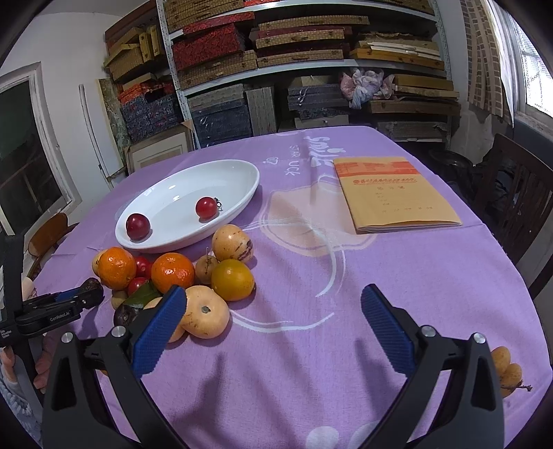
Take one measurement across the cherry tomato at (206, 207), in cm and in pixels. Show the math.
Physical size ~ 3.1 cm
Edges: (195, 210), (217, 205)
Apparent size = sqrt((217 - 195)**2 + (210 - 205)**2) = 23 px
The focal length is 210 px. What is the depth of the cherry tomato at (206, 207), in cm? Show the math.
Distance = focal length * physical size / apparent size = 210 * 3.1 / 23 = 28.3 cm
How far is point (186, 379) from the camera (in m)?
0.129
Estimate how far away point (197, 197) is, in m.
0.361
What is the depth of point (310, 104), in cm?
115.1
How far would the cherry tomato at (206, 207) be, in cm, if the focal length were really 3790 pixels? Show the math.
Distance = focal length * physical size / apparent size = 3790 * 3.1 / 23 = 510.8 cm
